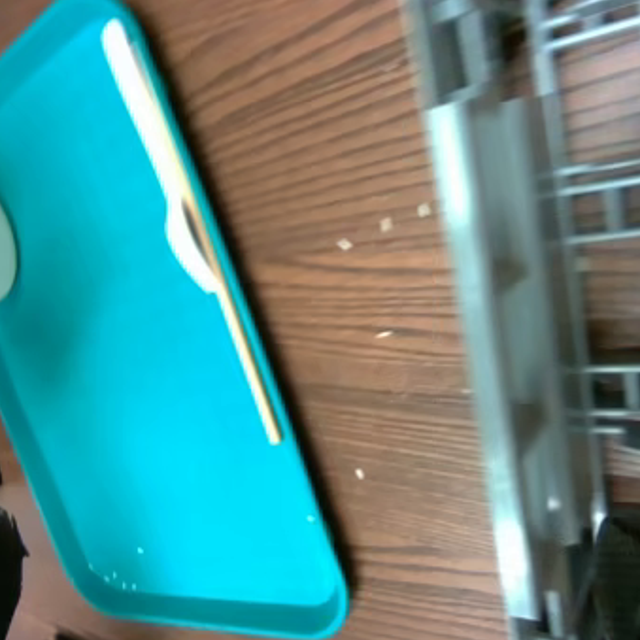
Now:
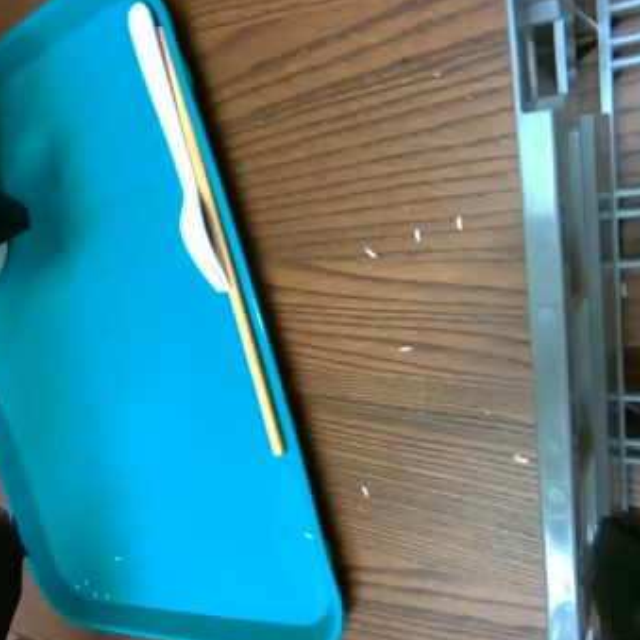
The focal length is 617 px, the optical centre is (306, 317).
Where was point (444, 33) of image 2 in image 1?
[394, 27]
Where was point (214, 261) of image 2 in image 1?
[201, 263]
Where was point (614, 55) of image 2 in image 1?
[552, 37]
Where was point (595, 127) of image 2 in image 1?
[526, 111]
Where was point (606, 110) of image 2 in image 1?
[544, 92]
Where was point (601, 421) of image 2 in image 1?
[553, 395]
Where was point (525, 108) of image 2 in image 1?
[436, 103]
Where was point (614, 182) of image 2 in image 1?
[557, 161]
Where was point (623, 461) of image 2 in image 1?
[590, 431]
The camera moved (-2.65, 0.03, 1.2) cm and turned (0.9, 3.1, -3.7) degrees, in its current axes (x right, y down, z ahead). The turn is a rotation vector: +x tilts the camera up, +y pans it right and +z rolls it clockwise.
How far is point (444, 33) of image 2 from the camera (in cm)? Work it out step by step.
Same point in image 1: (394, 27)
Lens distortion: small
Corrected for the turn = (394, 27) rotated by (-0.9, -3.1, 3.7) degrees = (378, 46)
Disparity in x = 378 - 444 = -66 px
Pixels from centre = 378 - 306 = 72 px
Depth = (focal length * move right - pixels from centre * move ahead) / disparity = (617 * (-2.65) - 72 * 1.2) / (-66) = (-1635.05 - 86.4) / (-66) = -1721.45 / (-66) = 26.1 cm
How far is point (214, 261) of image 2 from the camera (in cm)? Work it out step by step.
Same point in image 1: (201, 263)
Lens distortion: small
Corrected for the turn = (201, 263) rotated by (-0.9, -3.1, 3.7) degrees = (170, 264)
Disparity in x = 170 - 214 = -44 px
Pixels from centre = 170 - 306 = -136 px
Depth = (focal length * move right - pixels from centre * move ahead) / disparity = (617 * (-2.65) - (-136) * 1.2) / (-44) = (-1635.05 - (-163.2)) / (-44) = -1471.85 / (-44) = 33.5 cm
